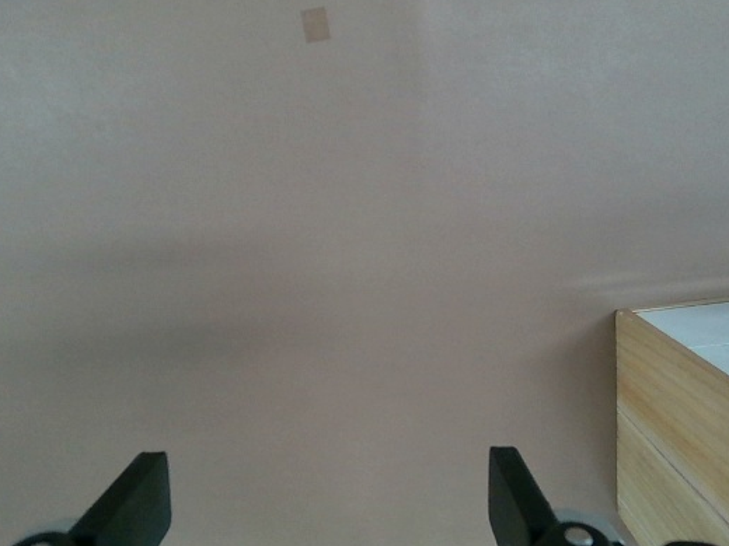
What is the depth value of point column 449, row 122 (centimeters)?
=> 52.8 centimeters
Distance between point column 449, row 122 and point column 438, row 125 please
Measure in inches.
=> 0.4 inches
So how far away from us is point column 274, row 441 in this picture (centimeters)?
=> 61.8 centimeters
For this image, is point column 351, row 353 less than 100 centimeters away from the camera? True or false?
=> true
